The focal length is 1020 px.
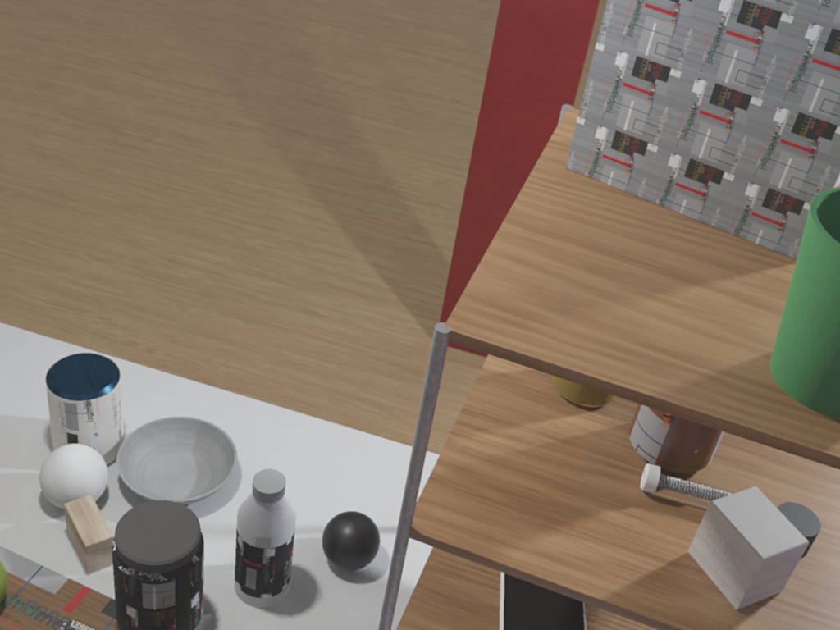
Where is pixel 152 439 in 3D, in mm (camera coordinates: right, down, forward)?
(-295, 137, 1126)

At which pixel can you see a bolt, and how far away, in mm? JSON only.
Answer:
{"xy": [676, 485], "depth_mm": 707}

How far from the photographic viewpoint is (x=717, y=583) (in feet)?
2.14

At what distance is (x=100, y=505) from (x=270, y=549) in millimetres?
231

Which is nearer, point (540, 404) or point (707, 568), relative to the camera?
point (707, 568)

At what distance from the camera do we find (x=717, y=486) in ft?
2.39

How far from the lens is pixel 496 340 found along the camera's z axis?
1.825 feet

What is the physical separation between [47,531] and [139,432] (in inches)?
5.53

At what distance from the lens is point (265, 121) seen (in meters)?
3.11

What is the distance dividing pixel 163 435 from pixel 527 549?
1.941ft

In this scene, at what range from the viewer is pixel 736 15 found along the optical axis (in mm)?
614

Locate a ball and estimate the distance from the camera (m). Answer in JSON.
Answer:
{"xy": [350, 540], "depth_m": 1.008}

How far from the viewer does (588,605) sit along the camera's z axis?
835 millimetres

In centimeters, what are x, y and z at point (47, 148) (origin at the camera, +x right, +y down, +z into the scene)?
(-102.6, -45.7, 281.3)

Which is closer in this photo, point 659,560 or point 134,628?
point 659,560

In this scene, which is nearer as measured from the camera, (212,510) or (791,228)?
(791,228)

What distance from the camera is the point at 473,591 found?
0.83 meters

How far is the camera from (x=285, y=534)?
94.1 cm

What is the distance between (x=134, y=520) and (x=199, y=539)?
2.38 inches
